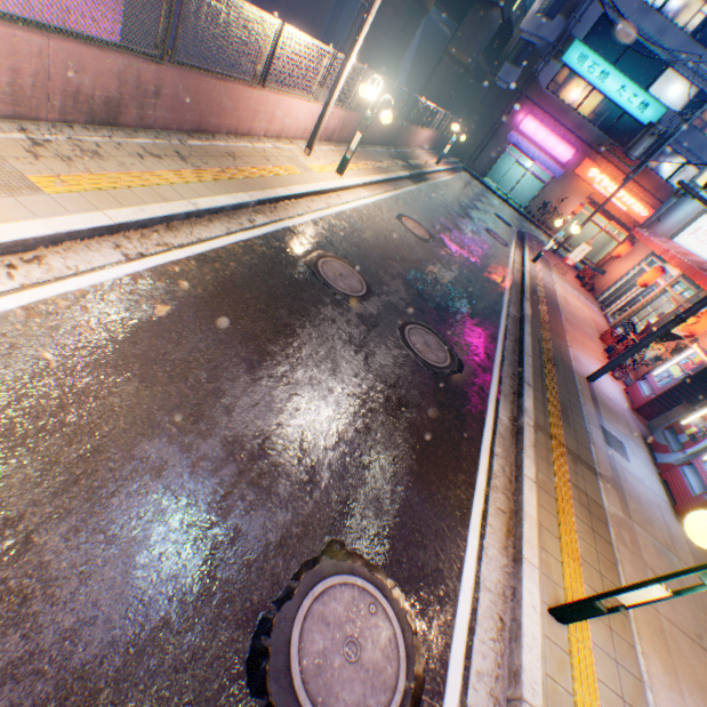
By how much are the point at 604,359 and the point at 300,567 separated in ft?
42.2

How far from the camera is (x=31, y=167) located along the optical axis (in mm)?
4258

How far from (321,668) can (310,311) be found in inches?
167

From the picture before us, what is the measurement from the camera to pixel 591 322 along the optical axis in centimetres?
1507

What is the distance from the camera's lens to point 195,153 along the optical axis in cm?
667

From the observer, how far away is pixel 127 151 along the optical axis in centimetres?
554

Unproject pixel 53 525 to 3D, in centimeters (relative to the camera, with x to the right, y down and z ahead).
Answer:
(-203, 116, 243)

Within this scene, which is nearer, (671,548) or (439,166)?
(671,548)

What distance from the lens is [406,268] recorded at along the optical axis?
8.91 m

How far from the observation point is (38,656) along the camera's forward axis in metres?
2.03

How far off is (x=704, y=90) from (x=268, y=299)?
34.2 meters

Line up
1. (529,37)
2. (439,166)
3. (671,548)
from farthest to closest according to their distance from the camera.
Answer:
(529,37) → (439,166) → (671,548)

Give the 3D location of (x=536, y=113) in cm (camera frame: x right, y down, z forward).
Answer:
(1359, -1782, 2752)

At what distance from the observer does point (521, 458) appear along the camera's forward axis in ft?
18.6

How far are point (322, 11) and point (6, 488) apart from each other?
1447 inches

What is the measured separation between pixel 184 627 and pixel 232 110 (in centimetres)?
866

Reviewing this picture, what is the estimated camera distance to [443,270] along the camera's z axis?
34.0 feet

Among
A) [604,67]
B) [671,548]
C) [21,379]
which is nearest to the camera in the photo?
[21,379]

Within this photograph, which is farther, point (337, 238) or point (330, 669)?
point (337, 238)

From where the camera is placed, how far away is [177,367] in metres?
3.76

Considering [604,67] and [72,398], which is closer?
[72,398]

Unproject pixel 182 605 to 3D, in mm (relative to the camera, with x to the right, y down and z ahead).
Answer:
(-1191, 1756, 2509)

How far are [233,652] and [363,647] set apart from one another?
1062 millimetres
